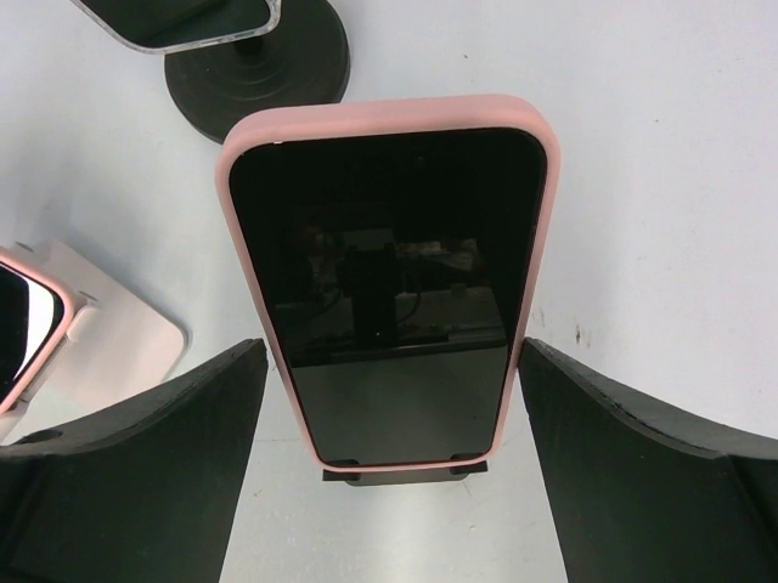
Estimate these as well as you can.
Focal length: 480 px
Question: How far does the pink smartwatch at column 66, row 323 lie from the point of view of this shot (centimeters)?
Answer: 19.0

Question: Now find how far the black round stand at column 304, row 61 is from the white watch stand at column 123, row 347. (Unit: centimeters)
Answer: 19.6

